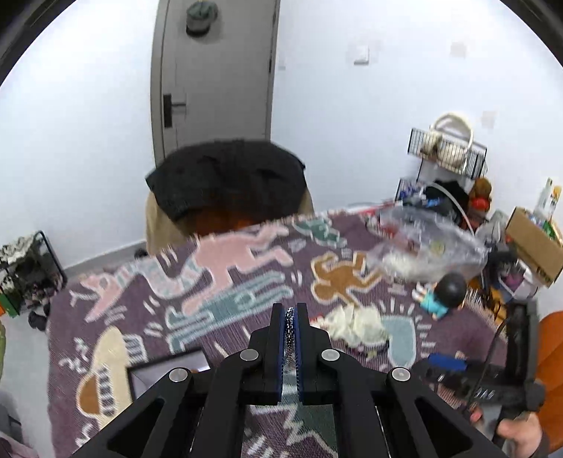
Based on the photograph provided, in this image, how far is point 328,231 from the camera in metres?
0.54

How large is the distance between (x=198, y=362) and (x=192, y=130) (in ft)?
4.98

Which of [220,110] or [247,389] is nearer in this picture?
[247,389]

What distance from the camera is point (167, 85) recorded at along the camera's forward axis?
1.12 meters

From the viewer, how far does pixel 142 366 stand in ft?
0.62

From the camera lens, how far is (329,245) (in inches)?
19.74

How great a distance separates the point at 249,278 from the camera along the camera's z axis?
1.316 ft

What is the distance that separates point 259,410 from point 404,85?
1.10 meters

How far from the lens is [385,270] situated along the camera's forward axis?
0.39 metres

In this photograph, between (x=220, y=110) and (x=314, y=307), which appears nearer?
(x=314, y=307)

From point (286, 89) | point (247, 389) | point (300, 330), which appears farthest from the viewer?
point (286, 89)

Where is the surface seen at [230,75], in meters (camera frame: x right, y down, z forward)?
(-0.355, -1.079, 1.310)

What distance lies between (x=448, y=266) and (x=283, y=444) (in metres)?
0.40

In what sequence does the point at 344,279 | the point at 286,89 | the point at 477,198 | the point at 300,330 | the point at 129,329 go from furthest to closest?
1. the point at 286,89
2. the point at 477,198
3. the point at 344,279
4. the point at 129,329
5. the point at 300,330

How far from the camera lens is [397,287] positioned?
0.40 m

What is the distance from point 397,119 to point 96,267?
2.16 m

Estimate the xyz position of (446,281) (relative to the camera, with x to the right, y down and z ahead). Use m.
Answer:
(0.278, 0.081, 0.304)

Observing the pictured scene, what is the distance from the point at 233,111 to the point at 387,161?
112.4 cm

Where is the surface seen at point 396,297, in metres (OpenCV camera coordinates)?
(0.215, 0.123, 0.374)

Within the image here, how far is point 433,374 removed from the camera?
156 mm

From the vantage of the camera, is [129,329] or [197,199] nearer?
[129,329]

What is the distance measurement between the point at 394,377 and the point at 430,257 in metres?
0.40

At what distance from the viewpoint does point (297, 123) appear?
4.567ft
